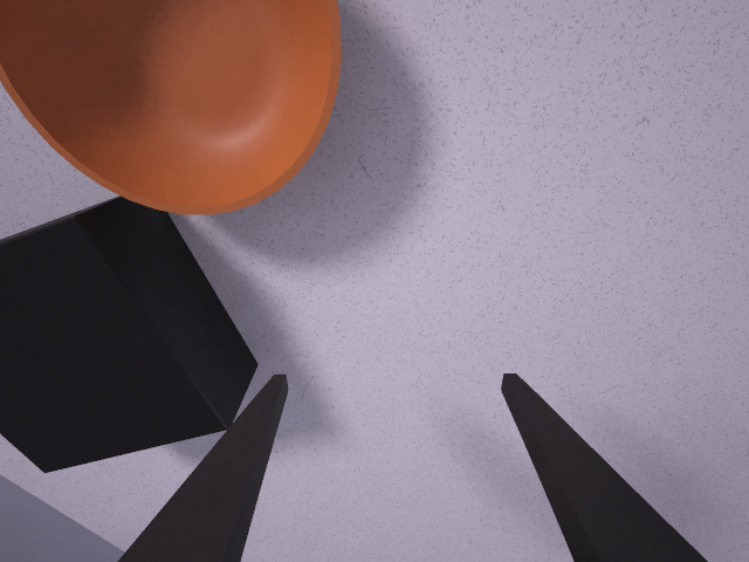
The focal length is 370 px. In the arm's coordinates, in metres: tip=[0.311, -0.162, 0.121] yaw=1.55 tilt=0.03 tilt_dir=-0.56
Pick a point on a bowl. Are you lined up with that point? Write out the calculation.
Bowl: at (176, 91)
Where the gripper would land: (390, 286)
Gap right in the image ≈ -0.085 m
Gap up in the image ≈ 0.087 m
Image right, in the arm's axes = (cos(yaw), sin(yaw)) = (cos(1.55), sin(1.55)) = (0.021, 1.000)
Image up, in the arm's axes = (-sin(yaw), cos(yaw)) = (-1.000, 0.021)
Move = gap right × image right + gap up × image up = -0.085 × (0.021, 1.000) + 0.087 × (-1.000, 0.021) = (-0.089, -0.083) m
New position = tip + move = (0.311, -0.162) + (-0.089, -0.083) = (0.222, -0.245) m
Distance to move = √((-0.089)² + (-0.083)²) = 0.122 m
Lined up (within 0.02 m)? 0.122 ≥ 0.02, so no
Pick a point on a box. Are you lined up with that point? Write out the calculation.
Box: at (111, 338)
Where the gripper would land: (390, 286)
Gap right in the image ≈ -0.111 m
Gap up in the image ≈ 0.001 m
Image right, in the arm's axes = (cos(yaw), sin(yaw)) = (cos(1.55), sin(1.55)) = (0.021, 1.000)
Image up, in the arm's axes = (-sin(yaw), cos(yaw)) = (-1.000, 0.021)
Move = gap right × image right + gap up × image up = -0.111 × (0.021, 1.000) + 0.001 × (-1.000, 0.021) = (-0.003, -0.111) m
New position = tip + move = (0.311, -0.162) + (-0.003, -0.111) = (0.308, -0.273) m
Distance to move = √((-0.003)² + (-0.111)²) = 0.111 m
Lined up (within 0.02 m)? 0.111 ≥ 0.02, so no
